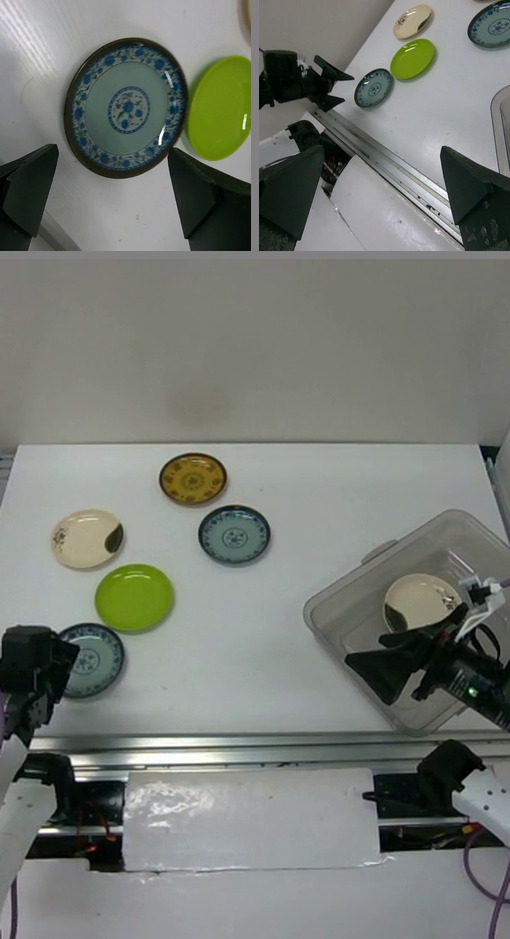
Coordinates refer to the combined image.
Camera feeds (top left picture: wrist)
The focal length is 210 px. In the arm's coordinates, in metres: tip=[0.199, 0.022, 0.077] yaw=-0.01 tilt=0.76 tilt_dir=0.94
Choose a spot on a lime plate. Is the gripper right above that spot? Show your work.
Lime plate: pixel (223, 107)
Spot straight below the gripper: (81, 127)
Error right in the image ~ 0.212 m
Error up in the image ~ 0.001 m
Image right, in the arm's axes = (cos(yaw), sin(yaw)) = (cos(-0.01), sin(-0.01)) = (1.000, -0.010)
Image up, in the arm's axes = (-sin(yaw), cos(yaw)) = (0.010, 1.000)
Move = error right * image right + error up * image up = 0.212 * (1.000, -0.010) + 0.001 * (0.010, 1.000) = (0.212, -0.001) m
New position = tip + move = (0.199, 0.022) + (0.212, -0.001) = (0.411, 0.021) m
Distance to move = sqrt(0.212**2 + (-0.001)**2) = 0.212 m
Lined up (within 0.02 m)? 0.212 >= 0.02, so no
